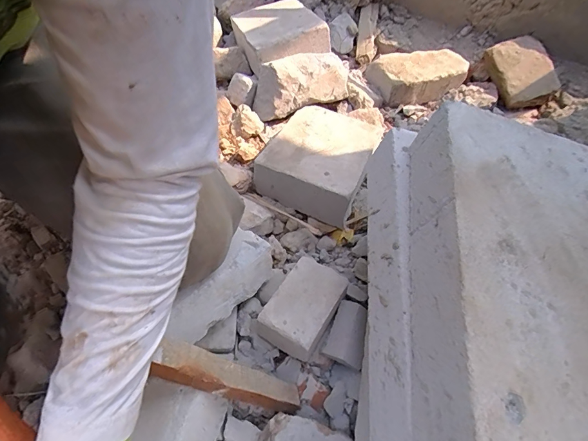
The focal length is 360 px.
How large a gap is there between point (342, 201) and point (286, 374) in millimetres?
255

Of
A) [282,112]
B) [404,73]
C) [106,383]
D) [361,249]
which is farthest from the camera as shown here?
[404,73]

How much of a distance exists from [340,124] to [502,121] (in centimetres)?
32.2

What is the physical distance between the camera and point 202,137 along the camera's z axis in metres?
0.255

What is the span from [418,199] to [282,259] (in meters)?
0.253

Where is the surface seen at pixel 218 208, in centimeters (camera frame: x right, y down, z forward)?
(-7.9, -1.2, 37.4)

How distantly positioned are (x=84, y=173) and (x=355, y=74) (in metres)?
0.783

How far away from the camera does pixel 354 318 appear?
0.479 m

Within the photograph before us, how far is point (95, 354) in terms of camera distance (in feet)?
0.828

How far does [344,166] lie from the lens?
1.892ft

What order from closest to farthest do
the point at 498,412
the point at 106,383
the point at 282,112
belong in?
the point at 498,412 < the point at 106,383 < the point at 282,112

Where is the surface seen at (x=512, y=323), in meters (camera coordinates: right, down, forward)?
(0.155, 0.073, 0.255)

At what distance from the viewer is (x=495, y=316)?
25.5 cm

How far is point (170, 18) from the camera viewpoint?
199 millimetres

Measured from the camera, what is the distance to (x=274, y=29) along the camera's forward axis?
776 millimetres

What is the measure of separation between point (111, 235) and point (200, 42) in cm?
14.4

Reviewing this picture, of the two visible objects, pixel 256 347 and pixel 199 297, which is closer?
pixel 199 297

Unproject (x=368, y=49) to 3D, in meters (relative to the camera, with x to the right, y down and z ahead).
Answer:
(0.190, -0.435, 0.920)

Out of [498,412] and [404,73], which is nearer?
[498,412]

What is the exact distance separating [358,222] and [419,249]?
0.263 m

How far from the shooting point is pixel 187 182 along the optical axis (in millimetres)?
271

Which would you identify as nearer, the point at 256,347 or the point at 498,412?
the point at 498,412

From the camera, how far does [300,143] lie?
2.008 ft
